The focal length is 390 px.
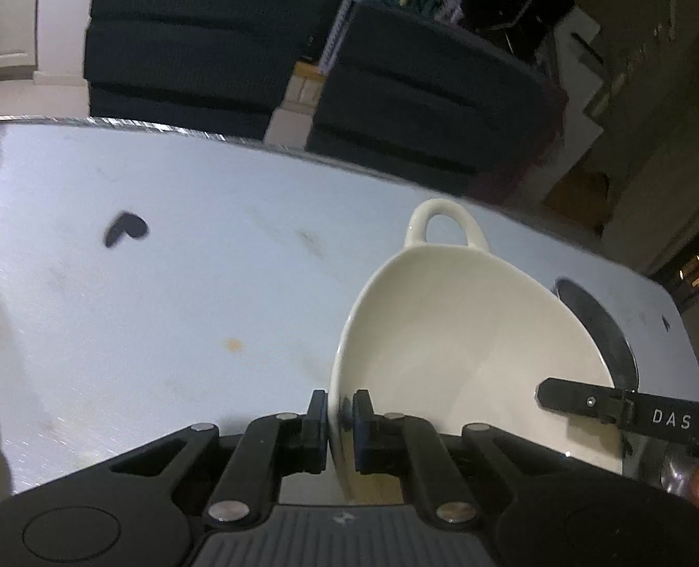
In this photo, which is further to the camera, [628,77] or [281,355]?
[628,77]

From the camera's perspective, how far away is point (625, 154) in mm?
2170

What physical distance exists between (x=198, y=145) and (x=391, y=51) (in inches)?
16.85

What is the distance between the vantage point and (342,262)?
27.1 cm

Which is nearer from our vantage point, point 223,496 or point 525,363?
point 223,496

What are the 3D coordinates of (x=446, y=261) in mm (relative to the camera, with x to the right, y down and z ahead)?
(49, -12, 192)

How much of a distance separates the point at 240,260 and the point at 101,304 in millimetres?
93

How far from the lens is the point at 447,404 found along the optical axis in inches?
7.44

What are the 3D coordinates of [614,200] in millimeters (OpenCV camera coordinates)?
(2037, -681, 2424)

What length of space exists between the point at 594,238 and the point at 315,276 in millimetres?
2930

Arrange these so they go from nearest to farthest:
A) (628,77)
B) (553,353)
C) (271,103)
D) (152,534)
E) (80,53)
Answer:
(152,534) < (553,353) < (271,103) < (80,53) < (628,77)

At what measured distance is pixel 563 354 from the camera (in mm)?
198

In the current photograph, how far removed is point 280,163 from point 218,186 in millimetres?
64

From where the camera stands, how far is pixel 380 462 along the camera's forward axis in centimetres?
9.5

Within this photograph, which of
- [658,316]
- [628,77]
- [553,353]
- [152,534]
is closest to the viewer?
[152,534]

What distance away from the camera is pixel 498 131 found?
2.289 feet

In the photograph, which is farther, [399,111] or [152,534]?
[399,111]

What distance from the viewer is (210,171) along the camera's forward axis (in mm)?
279

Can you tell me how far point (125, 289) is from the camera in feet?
0.651

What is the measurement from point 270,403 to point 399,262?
0.325 ft

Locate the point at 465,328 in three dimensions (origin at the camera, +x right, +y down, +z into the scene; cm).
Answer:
(6.3, 2.4, 20.3)

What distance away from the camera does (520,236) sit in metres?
0.395

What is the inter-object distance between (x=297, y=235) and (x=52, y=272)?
16.9 centimetres
